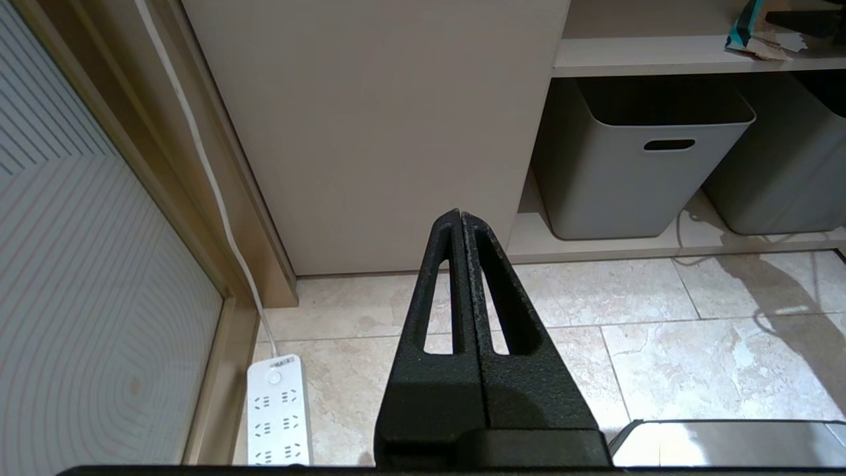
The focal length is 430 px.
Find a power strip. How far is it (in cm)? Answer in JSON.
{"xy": [277, 402], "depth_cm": 68.8}
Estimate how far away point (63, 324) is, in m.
0.371
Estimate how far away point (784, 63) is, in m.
0.547
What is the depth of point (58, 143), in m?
0.366
